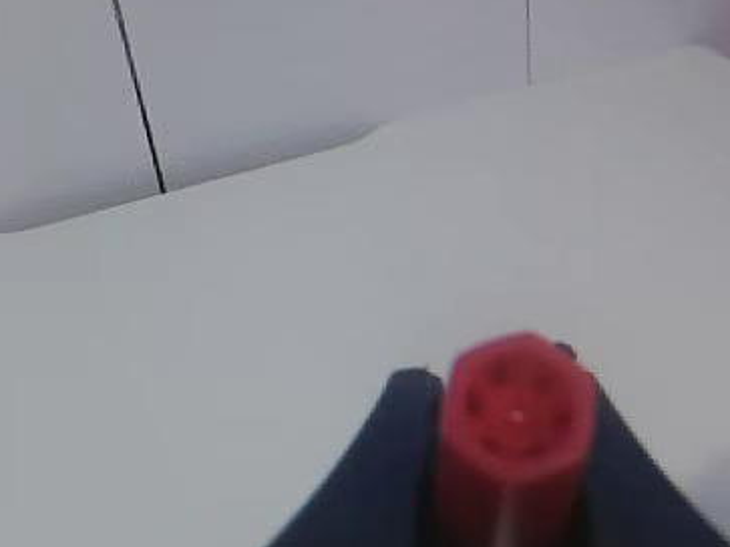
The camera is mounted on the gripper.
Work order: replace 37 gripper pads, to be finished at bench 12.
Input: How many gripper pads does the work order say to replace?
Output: The work order says to replace 37 gripper pads.
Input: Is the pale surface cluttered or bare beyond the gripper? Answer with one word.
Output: Bare
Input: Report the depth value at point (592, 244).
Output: 31.3in
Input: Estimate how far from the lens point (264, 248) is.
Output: 33.4in
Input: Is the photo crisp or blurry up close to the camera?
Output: The part of the photo closest to the camera is blurry.
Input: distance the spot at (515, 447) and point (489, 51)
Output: 37.4in
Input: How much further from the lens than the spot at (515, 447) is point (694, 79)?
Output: 36.8in
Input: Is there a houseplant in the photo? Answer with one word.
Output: No
